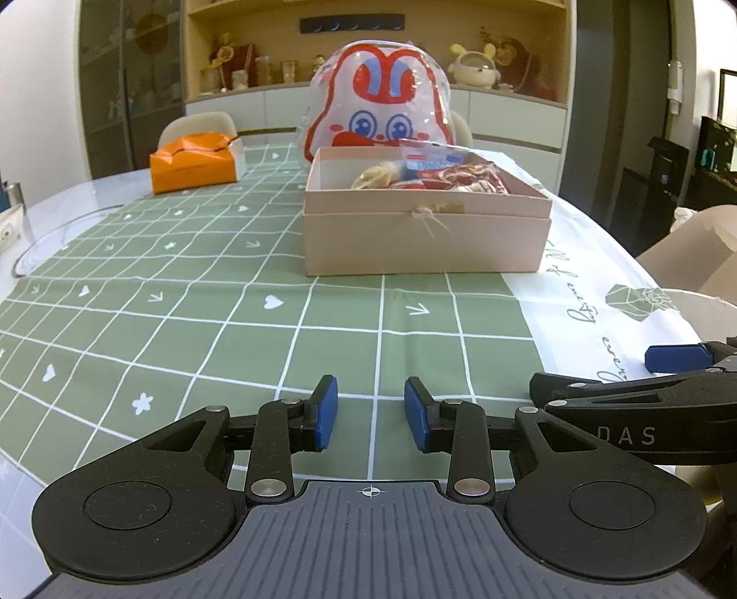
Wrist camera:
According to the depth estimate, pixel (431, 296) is 23.8 centimeters from the camera.
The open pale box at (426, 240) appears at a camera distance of 24.8 centimeters.
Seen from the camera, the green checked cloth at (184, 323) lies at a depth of 20.9 centimeters.
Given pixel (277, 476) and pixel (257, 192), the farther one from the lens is pixel (257, 192).
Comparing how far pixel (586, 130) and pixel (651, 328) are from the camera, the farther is pixel (586, 130).
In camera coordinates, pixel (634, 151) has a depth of 206.0 centimeters.
